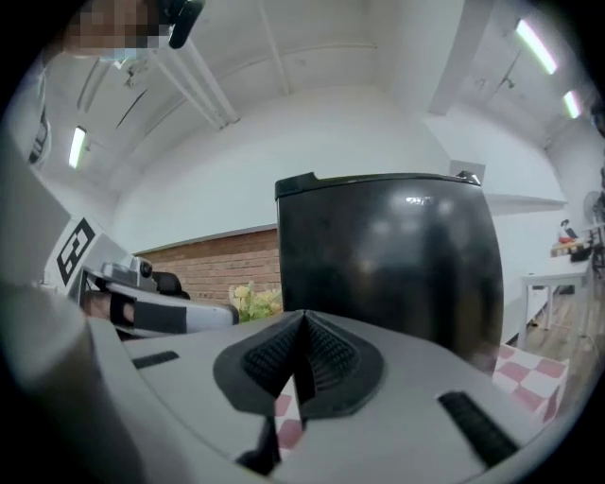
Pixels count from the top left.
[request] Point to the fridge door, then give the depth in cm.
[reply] [388, 255], 16.5 cm
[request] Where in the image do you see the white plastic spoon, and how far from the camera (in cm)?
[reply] I don't see a white plastic spoon.
